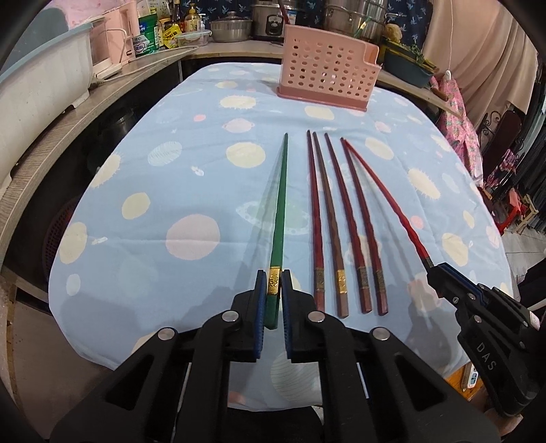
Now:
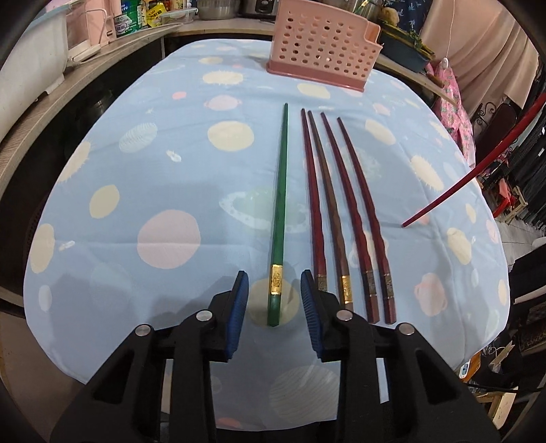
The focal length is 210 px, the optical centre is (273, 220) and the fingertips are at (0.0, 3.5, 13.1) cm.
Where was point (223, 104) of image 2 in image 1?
[239, 127]
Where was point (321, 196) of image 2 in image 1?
[322, 205]
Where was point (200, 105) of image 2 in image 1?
[218, 127]
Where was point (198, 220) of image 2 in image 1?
[218, 223]
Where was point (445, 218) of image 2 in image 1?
[441, 224]
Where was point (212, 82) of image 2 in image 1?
[229, 107]
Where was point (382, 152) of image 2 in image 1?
[379, 167]
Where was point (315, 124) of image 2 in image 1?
[319, 144]
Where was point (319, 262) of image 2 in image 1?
[318, 258]
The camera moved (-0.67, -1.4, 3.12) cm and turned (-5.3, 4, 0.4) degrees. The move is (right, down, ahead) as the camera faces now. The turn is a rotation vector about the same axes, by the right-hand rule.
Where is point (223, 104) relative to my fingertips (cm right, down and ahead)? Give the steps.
Match in image 1: (239, 127)
Lens distortion: too large to triangulate
Estimated depth ≈ 21.5 cm
Right of the camera ≈ -5.9 cm
Down from the camera ≈ -13.7 cm
From the fingertips = (right, down, depth) - fingertips = (-5.9, -13.7, 21.5) - (0.0, 3.5, 13.1) = (-5.9, -17.2, 8.4) cm
Between the fingers? no
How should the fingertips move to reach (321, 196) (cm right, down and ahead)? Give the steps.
Match in image 1: (322, 205)
Lens distortion: small
Without the rotation = (322, 205) rotated by (5.3, -4, -0.4) degrees = (307, 185)
Disparity in x = 307 - 321 = -14 px
Pixels from centre = 307 - 273 = 34 px
Depth = (focal length * move right - pixels from centre * move ahead) / disparity = (210 * (-0.67) - 34 * 3.12) / (-14) = (-140.7 - 106.08) / (-14) = -246.78 / (-14) = 17.6 cm
Right of the camera = (x - centre x) * depth / focal length = (321 - 273) * 17.6 / 210 = 4.0 cm
Down from the camera = (y - centre y) * depth / focal length = (196 - 220) * 17.6 / 210 = -2.0 cm
From the fingertips = (right, down, depth) - fingertips = (4.0, -2.0, 17.6) - (0.0, 3.5, 13.1) = (4.0, -5.5, 4.5) cm
Between the fingers? no
